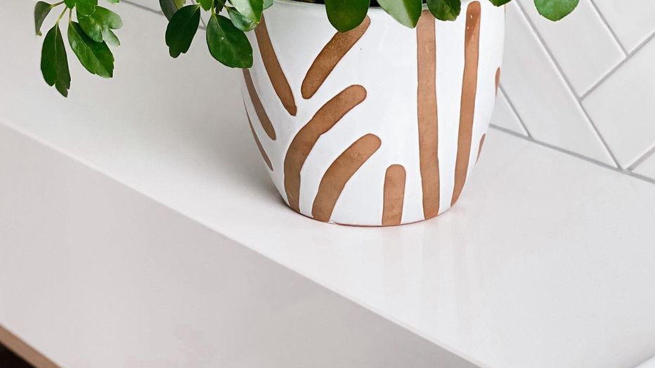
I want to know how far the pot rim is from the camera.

104.0 centimetres

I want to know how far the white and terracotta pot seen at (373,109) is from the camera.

104.3 centimetres

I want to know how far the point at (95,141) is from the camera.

124.2 centimetres

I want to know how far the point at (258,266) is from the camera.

105.0 centimetres

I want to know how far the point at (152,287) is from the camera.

113.2 centimetres

